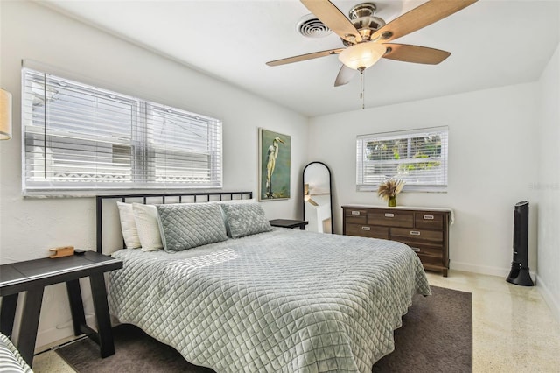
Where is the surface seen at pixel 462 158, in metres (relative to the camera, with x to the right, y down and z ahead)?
(2.47, -0.37, 3.90)

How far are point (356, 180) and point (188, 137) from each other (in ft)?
9.29

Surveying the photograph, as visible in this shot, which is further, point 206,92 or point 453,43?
point 206,92

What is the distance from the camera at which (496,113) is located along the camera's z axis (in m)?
3.67

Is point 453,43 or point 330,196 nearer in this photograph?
point 453,43

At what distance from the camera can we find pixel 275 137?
170 inches

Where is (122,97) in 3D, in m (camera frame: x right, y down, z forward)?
(-1.37, -0.77, 2.49)

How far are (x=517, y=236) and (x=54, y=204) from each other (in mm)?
4543

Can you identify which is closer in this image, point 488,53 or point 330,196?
point 488,53

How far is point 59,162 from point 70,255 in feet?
2.25

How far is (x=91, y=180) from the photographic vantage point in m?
2.30

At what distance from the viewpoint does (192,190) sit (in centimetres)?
309

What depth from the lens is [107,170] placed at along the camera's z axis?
2.41 metres

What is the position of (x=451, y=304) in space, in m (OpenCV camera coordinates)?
(1.66, 1.14, 2.78)

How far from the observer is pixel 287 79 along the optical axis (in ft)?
11.0

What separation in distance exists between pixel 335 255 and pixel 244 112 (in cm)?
239

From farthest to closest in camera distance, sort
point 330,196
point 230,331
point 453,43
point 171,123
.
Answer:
point 330,196 > point 171,123 > point 453,43 > point 230,331

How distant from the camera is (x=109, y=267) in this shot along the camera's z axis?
74.5 inches

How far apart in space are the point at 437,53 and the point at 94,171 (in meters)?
2.75

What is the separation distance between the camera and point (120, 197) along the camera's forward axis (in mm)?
2426

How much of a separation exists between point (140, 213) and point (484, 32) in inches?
124

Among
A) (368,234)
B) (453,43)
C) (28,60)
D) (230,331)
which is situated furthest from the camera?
(368,234)

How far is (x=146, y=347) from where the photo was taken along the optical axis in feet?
6.75
